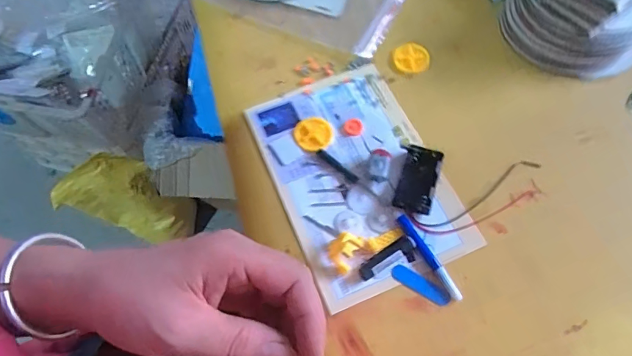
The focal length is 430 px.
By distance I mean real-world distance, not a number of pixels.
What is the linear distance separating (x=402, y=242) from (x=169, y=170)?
656 mm

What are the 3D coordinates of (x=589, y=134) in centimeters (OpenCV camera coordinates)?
(24.5, -3.9, 38.4)

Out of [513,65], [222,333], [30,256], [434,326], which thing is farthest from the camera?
[513,65]

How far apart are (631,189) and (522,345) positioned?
6.50 inches

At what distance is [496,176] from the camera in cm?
37.3

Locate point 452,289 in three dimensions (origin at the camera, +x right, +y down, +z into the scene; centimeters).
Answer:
(10.5, 8.6, 33.0)

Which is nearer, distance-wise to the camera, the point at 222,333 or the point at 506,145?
the point at 222,333

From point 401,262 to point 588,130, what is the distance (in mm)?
213

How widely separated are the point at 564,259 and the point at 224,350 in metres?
0.274

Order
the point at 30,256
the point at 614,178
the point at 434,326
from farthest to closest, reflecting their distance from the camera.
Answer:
1. the point at 614,178
2. the point at 434,326
3. the point at 30,256

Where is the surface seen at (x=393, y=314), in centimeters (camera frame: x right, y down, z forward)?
(5.9, 10.4, 32.7)

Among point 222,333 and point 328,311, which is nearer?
point 222,333

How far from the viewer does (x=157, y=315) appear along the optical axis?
219 millimetres

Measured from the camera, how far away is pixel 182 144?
2.844 ft

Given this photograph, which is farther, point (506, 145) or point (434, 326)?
point (506, 145)

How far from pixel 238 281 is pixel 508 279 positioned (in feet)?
0.724

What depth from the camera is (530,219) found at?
1.168ft

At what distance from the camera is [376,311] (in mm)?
328

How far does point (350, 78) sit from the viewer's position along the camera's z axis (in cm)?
42.3

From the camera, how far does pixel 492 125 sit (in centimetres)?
39.6

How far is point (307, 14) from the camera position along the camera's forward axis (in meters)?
0.469

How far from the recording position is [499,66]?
16.48 inches

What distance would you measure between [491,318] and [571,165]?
15.5 centimetres
